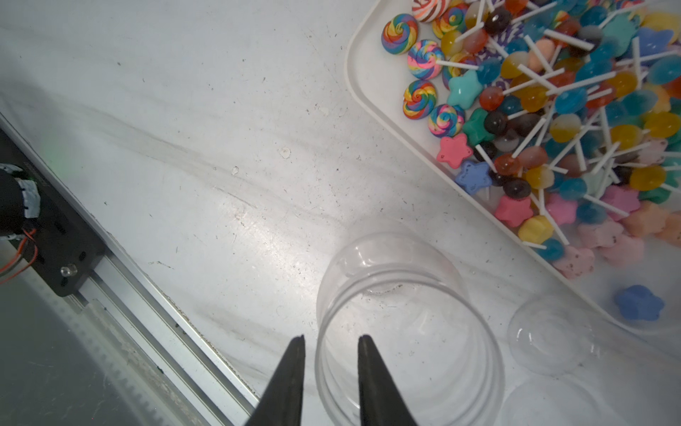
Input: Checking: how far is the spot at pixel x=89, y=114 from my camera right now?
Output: approx. 22.8cm
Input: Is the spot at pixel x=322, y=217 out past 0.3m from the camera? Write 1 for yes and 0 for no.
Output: 0
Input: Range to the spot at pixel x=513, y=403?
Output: approx. 20.0cm
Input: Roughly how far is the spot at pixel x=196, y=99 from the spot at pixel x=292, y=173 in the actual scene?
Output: approx. 10.8cm
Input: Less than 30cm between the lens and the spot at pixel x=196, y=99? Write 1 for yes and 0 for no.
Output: 1
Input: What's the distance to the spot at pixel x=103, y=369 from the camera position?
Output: approx. 24.9cm
